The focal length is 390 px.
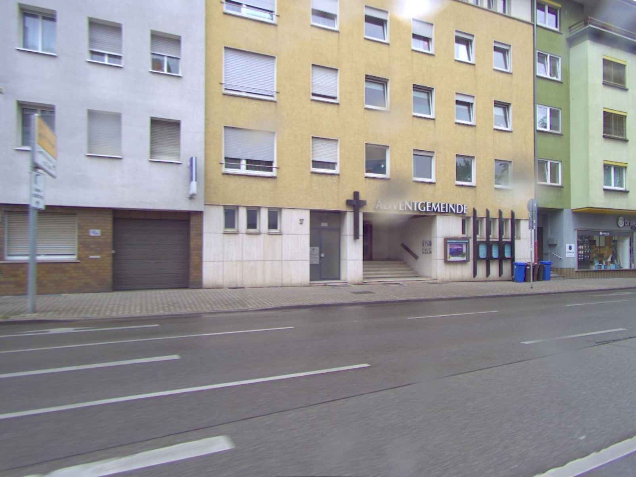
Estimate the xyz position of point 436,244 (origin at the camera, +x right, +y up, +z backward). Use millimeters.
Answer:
(5613, -284, -18502)

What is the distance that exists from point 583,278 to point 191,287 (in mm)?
18939

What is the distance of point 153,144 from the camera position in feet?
45.6

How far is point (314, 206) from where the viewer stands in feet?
54.7

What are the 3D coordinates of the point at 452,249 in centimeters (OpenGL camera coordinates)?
(649, -51, -1875)

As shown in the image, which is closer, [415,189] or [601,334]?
[601,334]

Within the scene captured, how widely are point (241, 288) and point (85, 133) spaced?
7.14 metres

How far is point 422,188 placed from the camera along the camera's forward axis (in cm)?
1821

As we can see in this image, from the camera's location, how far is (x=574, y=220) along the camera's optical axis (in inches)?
880

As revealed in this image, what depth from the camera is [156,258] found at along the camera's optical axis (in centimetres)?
1411

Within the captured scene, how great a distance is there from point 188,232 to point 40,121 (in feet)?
18.0

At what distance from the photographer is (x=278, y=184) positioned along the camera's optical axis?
1549cm

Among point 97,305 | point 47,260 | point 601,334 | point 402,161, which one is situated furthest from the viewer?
point 402,161

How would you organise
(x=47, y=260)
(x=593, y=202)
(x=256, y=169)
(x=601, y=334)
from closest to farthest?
(x=601, y=334), (x=47, y=260), (x=256, y=169), (x=593, y=202)

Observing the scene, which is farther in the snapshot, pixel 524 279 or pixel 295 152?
pixel 524 279

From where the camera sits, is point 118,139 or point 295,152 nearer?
point 118,139

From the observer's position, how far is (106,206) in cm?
1319

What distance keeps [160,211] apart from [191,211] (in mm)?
1083

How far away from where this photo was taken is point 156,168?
13629 millimetres

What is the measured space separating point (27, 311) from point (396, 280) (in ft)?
41.8

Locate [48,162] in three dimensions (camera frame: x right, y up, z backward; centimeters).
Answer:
(-739, 199, -1078)

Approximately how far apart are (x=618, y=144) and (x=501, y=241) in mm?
9851

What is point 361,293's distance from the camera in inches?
517
